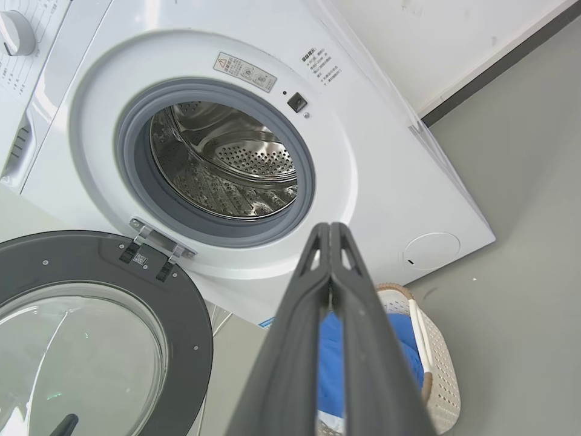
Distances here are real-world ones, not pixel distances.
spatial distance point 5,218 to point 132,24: 0.852 m.
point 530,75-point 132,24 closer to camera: Point 132,24.
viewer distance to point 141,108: 0.475 m.
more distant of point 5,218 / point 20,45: Point 5,218.
